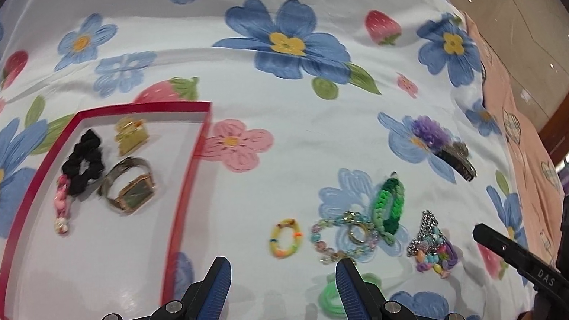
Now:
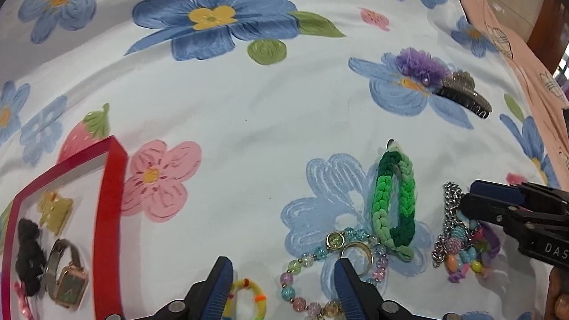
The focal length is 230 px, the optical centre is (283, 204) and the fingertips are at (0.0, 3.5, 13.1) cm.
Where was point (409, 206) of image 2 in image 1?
[397, 212]
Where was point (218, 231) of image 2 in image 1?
[276, 190]
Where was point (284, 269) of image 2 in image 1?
[316, 222]
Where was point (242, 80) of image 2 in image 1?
[306, 104]
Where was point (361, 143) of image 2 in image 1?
[374, 168]
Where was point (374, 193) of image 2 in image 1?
[377, 199]
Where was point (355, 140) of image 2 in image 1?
[371, 165]
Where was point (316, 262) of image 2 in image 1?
[335, 226]
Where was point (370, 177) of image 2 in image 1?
[376, 190]
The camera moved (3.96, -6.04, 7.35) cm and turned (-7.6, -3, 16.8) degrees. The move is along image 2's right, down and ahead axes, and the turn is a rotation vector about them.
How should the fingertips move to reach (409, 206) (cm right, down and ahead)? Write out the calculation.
Same point in image 1: (397, 212)
Lens distortion: too large to triangulate
Estimated depth ≈ 14.8 cm
Right of the camera ≈ 9.1 cm
Down from the camera ≈ 0.2 cm
From the fingertips = (right, down, depth) - fingertips = (9.1, 0.2, 14.8) - (0.0, 3.5, 13.1) = (9.1, -3.3, 1.7) cm
If I closed now, would that point be between the fingertips? no
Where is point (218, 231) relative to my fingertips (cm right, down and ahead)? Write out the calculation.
Same point in image 1: (276, 190)
Lens distortion: small
Corrected for the turn = (276, 190) rotated by (7.6, 3, -16.8) degrees = (280, 160)
Disparity in y = 160 - 231 = -71 px
Pixels from centre = 160 - 204 = -44 px
Depth = (focal length × move down - pixels from centre × move ahead) / disparity = (230 × (-6.04) - (-44) × 7.35) / (-71) = (-1389.2 - (-323.4)) / (-71) = -1065.8 / (-71) = 15.0 cm
Right of the camera = (x - centre x) × depth / focal length = (218 - 283) × 15.0 / 230 = -4.2 cm
Down from the camera = (y - centre y) × depth / focal length = (231 - 204) × 15.0 / 230 = 1.8 cm
From the fingertips = (right, down, depth) - fingertips = (-4.2, 1.8, 15.0) - (0.0, 3.5, 13.1) = (-4.2, -1.7, 1.9) cm
If I closed now, would that point be between the fingertips? no
